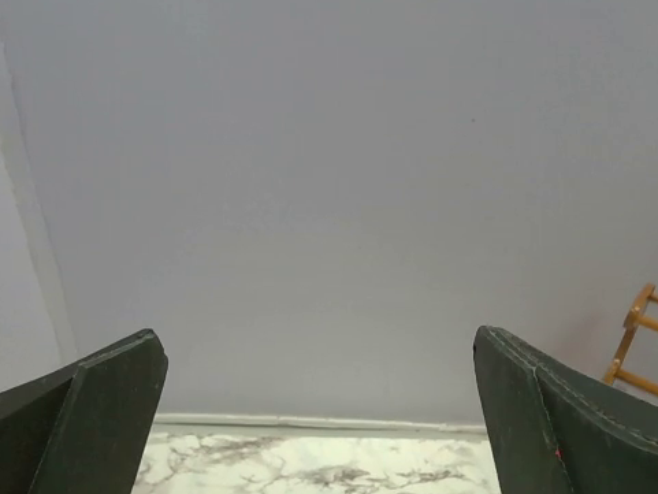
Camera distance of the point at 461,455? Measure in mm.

807 mm.

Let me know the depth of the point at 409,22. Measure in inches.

24 in.

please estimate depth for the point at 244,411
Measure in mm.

842 mm.

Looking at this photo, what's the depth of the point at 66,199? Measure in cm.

68 cm.

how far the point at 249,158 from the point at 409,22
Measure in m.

0.24 m.

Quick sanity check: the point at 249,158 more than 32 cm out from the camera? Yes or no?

Yes.

